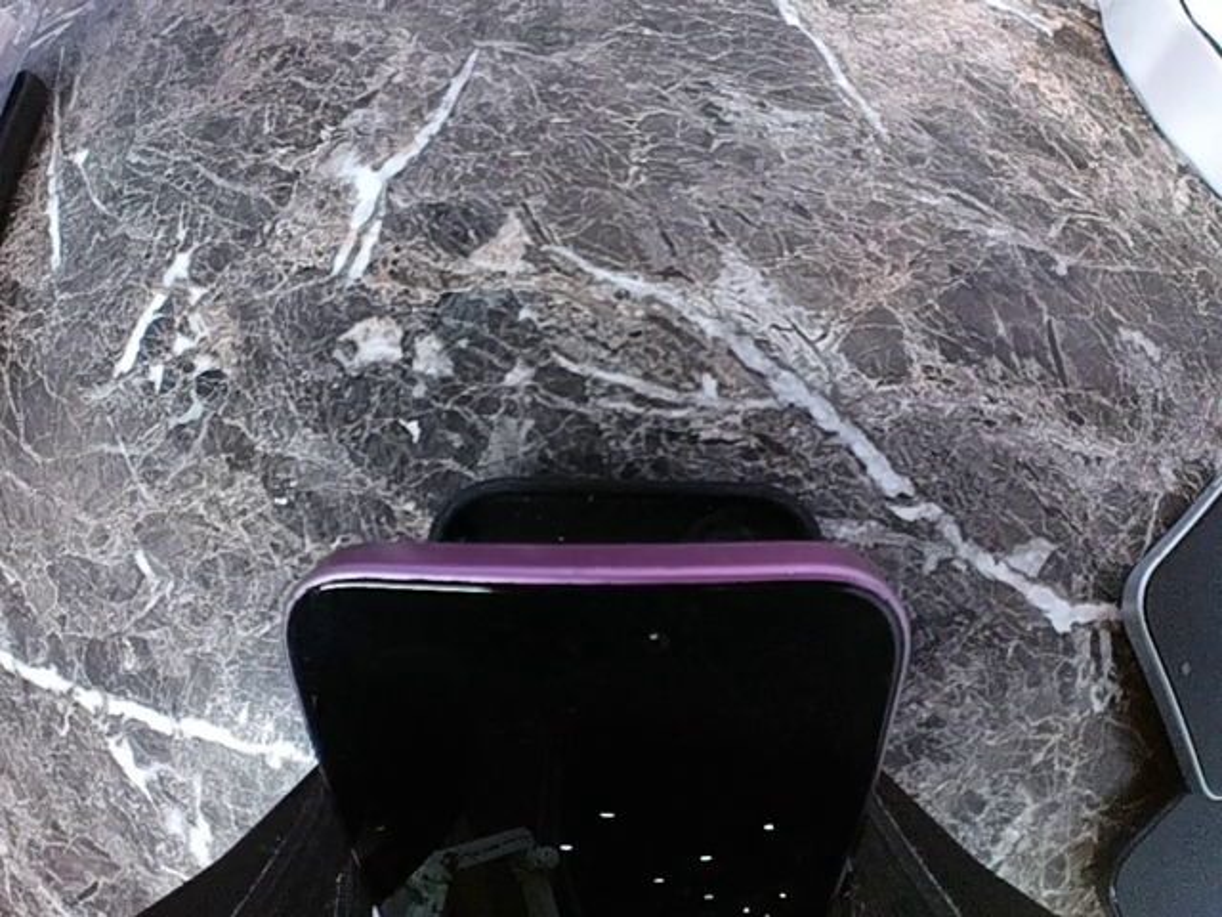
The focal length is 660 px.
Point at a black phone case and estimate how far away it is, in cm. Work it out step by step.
Position in the image: (619, 507)
Endpoints: (443, 510), (806, 510)
Size in the image = 806 − 443 = 363 px
True size ≈ 7.4 cm
Depth = focal length × true size ÷ size in the image = 660 × 7.4 ÷ 363 = 13.5 cm
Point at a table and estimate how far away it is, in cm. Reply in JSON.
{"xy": [573, 230], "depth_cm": 13.9}
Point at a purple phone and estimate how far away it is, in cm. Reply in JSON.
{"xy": [590, 726], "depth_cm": 7.0}
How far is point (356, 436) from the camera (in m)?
0.14
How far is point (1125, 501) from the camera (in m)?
0.12
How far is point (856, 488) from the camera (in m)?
0.13
